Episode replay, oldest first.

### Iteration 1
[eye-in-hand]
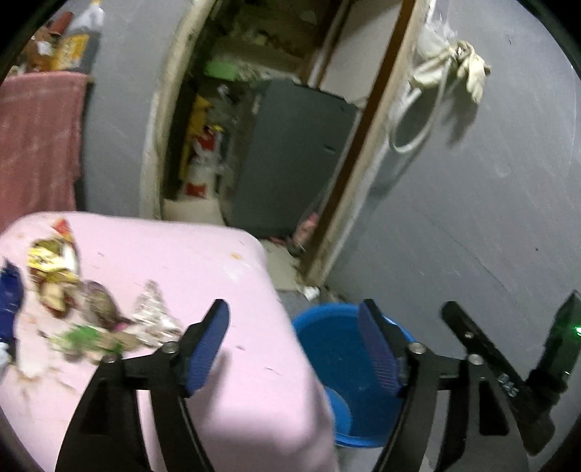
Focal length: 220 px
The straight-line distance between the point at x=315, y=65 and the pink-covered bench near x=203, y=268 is 190.6 centimetres.

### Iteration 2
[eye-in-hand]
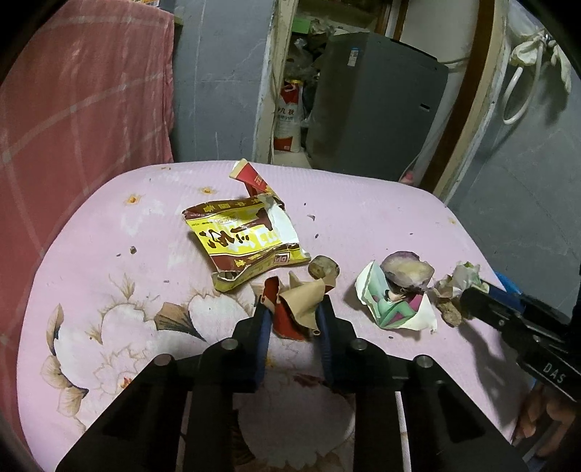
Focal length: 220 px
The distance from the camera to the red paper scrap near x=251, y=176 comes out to 14.7 centimetres.
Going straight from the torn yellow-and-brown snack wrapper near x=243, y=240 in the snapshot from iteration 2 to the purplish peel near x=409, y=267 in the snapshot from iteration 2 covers 11.6 centimetres.
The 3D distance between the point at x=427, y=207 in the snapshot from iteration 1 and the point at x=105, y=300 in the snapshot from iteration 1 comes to 82.0 centimetres.

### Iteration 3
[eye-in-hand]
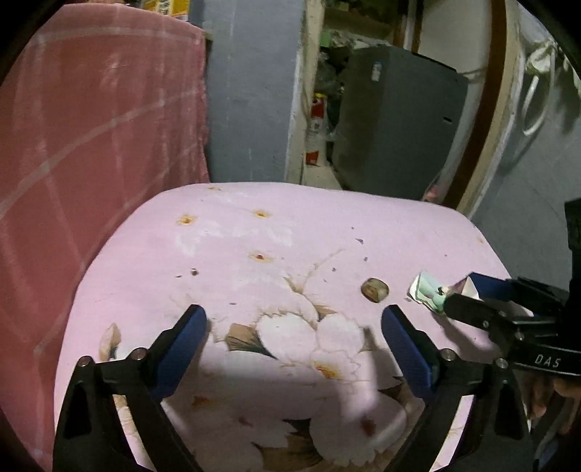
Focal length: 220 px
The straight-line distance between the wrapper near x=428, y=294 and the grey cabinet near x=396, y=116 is 93.4 centimetres.
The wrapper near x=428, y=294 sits 15.6 centimetres from the camera.

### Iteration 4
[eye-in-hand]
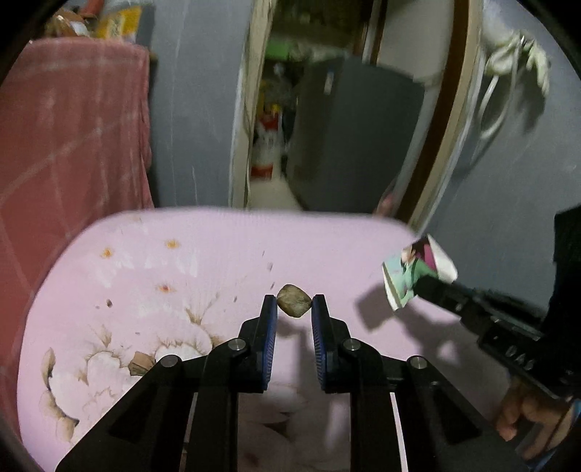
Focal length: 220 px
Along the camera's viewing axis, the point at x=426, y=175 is 73.6 centimetres out.
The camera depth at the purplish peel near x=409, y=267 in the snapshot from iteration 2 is 14.5 centimetres.
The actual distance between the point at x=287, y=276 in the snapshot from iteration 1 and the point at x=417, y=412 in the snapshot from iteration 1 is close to 105.6 centimetres.
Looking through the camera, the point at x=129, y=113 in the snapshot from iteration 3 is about 16.8 centimetres away.
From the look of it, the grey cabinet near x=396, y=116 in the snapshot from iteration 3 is 78.2 centimetres from the camera.
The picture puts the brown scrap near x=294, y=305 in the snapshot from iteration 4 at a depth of 11.9 centimetres.
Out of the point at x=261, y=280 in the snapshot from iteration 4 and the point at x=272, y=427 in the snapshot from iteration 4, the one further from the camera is the point at x=261, y=280 in the snapshot from iteration 4.
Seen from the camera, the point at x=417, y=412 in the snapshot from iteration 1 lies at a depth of 4.4 centimetres.
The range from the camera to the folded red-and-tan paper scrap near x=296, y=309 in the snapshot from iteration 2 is 10.3 centimetres.
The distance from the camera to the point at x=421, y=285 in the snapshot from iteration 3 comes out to 16.3 centimetres.
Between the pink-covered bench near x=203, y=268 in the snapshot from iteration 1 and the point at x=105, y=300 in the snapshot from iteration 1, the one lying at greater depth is the pink-covered bench near x=203, y=268 in the snapshot from iteration 1.
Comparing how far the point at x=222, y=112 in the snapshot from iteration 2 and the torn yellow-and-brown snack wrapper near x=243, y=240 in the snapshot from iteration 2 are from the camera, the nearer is the torn yellow-and-brown snack wrapper near x=243, y=240 in the snapshot from iteration 2.
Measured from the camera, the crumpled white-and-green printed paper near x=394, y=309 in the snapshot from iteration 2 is 12.8 centimetres away.
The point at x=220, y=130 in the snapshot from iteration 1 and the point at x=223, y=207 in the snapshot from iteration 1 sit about 57.4 centimetres from each other.
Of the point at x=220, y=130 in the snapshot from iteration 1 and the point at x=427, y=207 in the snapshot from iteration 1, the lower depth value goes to the point at x=427, y=207 in the snapshot from iteration 1.
